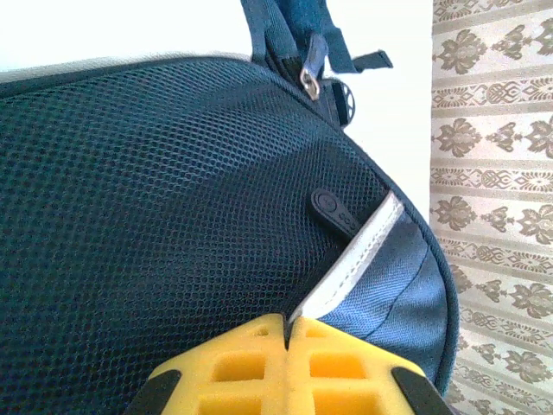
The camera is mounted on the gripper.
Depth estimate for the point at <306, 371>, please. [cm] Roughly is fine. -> 6 centimeters
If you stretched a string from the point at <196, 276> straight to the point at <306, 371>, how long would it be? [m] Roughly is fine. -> 0.05 meters
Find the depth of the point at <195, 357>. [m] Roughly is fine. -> 0.07 meters
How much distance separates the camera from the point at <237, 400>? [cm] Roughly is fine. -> 6 centimeters
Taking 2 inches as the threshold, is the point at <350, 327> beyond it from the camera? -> yes
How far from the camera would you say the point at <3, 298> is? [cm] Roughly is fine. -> 8 centimeters
